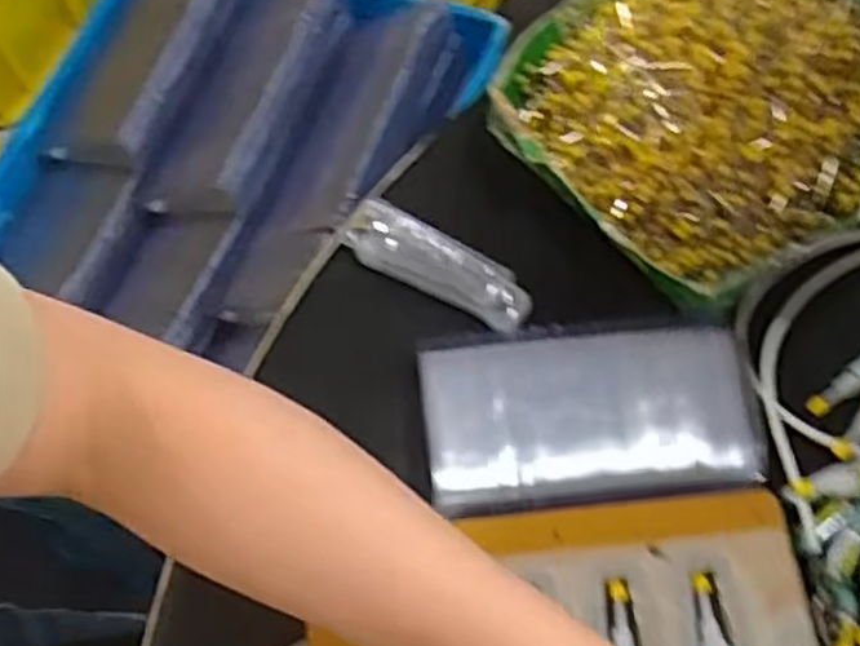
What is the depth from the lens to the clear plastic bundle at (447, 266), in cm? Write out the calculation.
Edge pixels: (347, 219), (530, 317)
True span across the line of sight ≈ 11.8 cm
Span in the image = sqrt((530 - 347)^2 + (317 - 219)^2) = 208 px
Focal length ≈ 900 px
Distance from the camera = focal length * true span / span in the image = 900 * 11.8 / 208 = 51.1 cm
